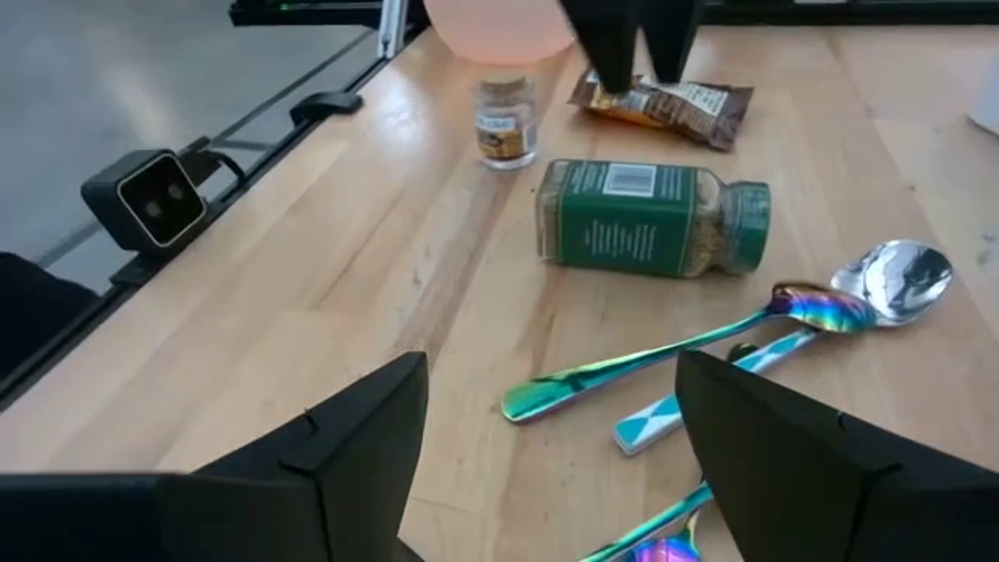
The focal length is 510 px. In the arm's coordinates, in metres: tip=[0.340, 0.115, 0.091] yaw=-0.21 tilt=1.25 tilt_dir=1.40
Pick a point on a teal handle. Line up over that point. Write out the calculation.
Teal handle: at (547, 392)
Going straight down, the gripper lands at: (560, 550)
Gap right in the image ~ -0.001 m
Gap up in the image ~ 0.057 m
Image right, in the arm's axes = (cos(yaw), sin(yaw)) = (cos(-0.21), sin(-0.21)) = (0.978, -0.208)
Image up, in the arm's axes = (-sin(yaw), cos(yaw)) = (0.208, 0.978)
Move = gap right * image right + gap up * image up = -0.001 * (0.978, -0.208) + 0.057 * (0.208, 0.978) = (0.011, 0.056) m
Target = tip + move = (0.340, 0.115) + (0.011, 0.056) = (0.351, 0.171) m
Length of the move = sqrt(0.011**2 + 0.056**2) = 0.057 m
Lined up before the move (within 0.02 m)? 0.057 >= 0.02, so no
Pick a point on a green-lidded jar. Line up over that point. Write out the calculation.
Green-lidded jar: at (653, 219)
Going straight down, the gripper lands at: (560, 550)
Gap right in the image ~ 0.054 m
Gap up in the image ~ 0.126 m
Image right, in the arm's axes = (cos(yaw), sin(yaw)) = (cos(-0.21), sin(-0.21)) = (0.978, -0.208)
Image up, in the arm's axes = (-sin(yaw), cos(yaw)) = (0.208, 0.978)
Move = gap right * image right + gap up * image up = 0.054 * (0.978, -0.208) + 0.126 * (0.208, 0.978) = (0.079, 0.112) m
Target = tip + move = (0.340, 0.115) + (0.079, 0.112) = (0.419, 0.227) m
Length of the move = sqrt(0.079**2 + 0.112**2) = 0.137 m
Lined up before the move (within 0.02 m)? 0.137 >= 0.02, so no
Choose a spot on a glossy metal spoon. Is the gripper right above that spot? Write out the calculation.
Glossy metal spoon: at (828, 309)
Going straight down, the gripper lands at: (560, 550)
Gap right in the image ~ 0.118 m
Gap up in the image ~ 0.082 m
Image right, in the arm's axes = (cos(yaw), sin(yaw)) = (cos(-0.21), sin(-0.21)) = (0.978, -0.208)
Image up, in the arm's axes = (-sin(yaw), cos(yaw)) = (0.208, 0.978)
Move = gap right * image right + gap up * image up = 0.118 * (0.978, -0.208) + 0.082 * (0.208, 0.978) = (0.132, 0.056) m
Target = tip + move = (0.340, 0.115) + (0.132, 0.056) = (0.472, 0.171) m
Length of the move = sqrt(0.132**2 + 0.056**2) = 0.143 m
Lined up (within 0.02 m)? 0.143 >= 0.02, so no
